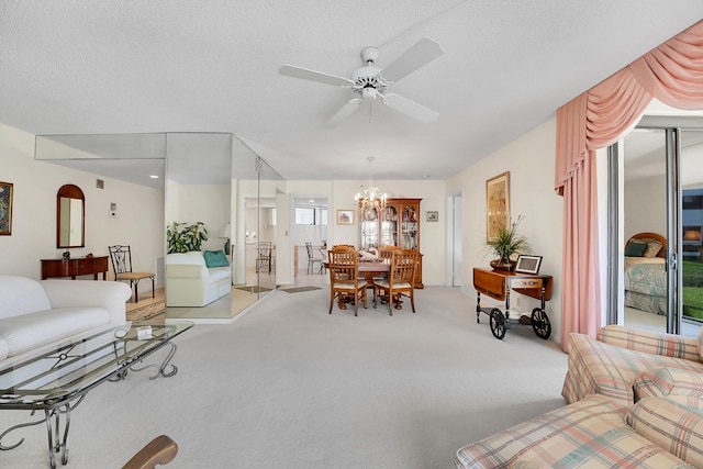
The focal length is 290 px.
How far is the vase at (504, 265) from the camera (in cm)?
350.4
